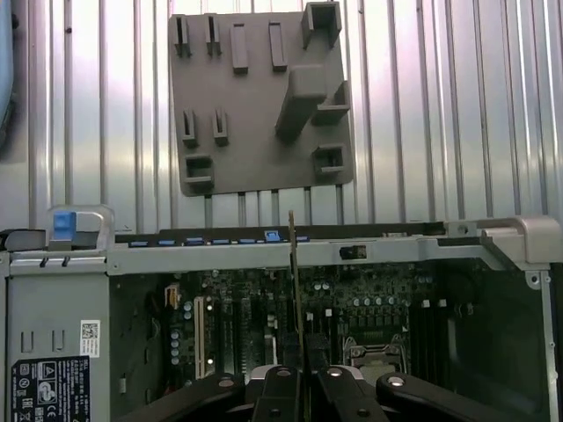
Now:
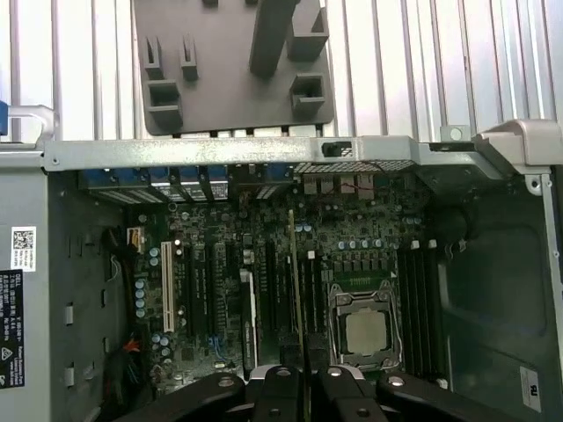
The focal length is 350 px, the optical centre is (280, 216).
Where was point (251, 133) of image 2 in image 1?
[275, 192]
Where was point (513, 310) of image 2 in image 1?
[513, 382]
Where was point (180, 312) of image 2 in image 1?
[210, 361]
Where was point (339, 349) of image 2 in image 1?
hidden
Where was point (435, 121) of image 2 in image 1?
[451, 180]
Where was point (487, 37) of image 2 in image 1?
[505, 97]
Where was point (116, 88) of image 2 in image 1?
[155, 153]
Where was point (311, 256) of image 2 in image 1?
[329, 314]
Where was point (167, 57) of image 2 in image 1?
[201, 124]
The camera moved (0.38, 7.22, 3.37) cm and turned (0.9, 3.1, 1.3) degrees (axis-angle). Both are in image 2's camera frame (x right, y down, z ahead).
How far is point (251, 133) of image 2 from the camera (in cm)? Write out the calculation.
In image 1: (275, 192)
Lens distortion: small
With the camera's turn undone = (275, 192) rotated by (-0.9, -3.1, -1.3) degrees = (256, 198)
Disparity in y = 198 − 133 = 65 px
Pixels from centre = 198 − 216 = -18 px
Depth = (focal length × move down − pixels from centre × move ahead) / disparity = (350 × 7.22 − (-18) × 3.37) / 65 = (2527 − (-60.66)) / 65 = 2587.66 / 65 = 39.8 cm
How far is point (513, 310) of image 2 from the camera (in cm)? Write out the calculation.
In image 1: (513, 382)
Lens distortion: small
With the camera's turn undone = (513, 382) rotated by (-0.9, -3.1, -1.3) degrees = (492, 378)
Disparity in y = 378 − 310 = 68 px
Pixels from centre = 378 − 216 = 162 px
Depth = (focal length × move down − pixels from centre × move ahead) / disparity = (350 × 7.22 − 162 × 3.37) / 68 = (2527 − 545.94) / 68 = 1981.06 / 68 = 29.1 cm
